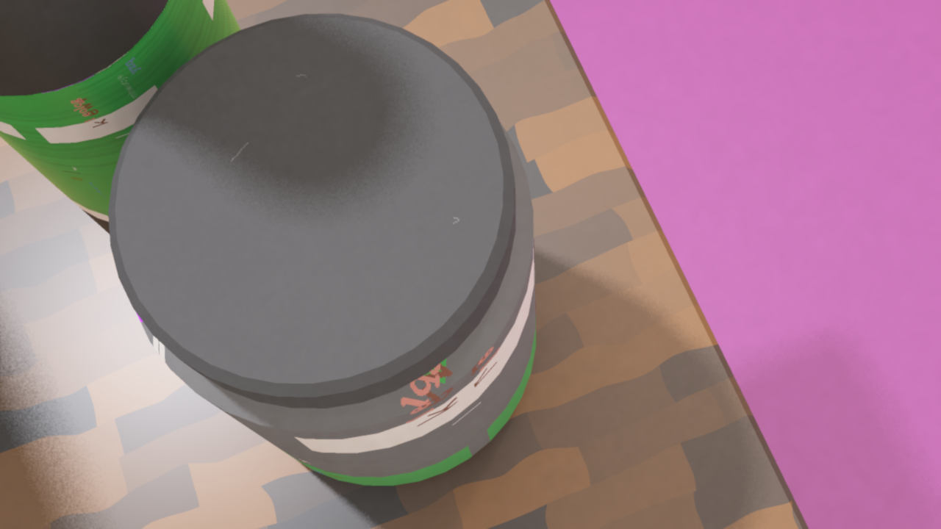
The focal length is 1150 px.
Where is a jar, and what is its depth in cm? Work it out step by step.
Position in the image: (333, 245)
Opposite edges: (113, 255), (533, 245)
Apparent size = √((533 − 113)² + (255 − 245)²) = 420 px
True size ≈ 7.9 cm
Depth = focal length × true size / apparent size = 1150 × 7.9 / 420 = 21.6 cm
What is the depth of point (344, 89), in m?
0.215
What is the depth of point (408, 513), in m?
0.303
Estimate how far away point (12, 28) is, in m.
0.196
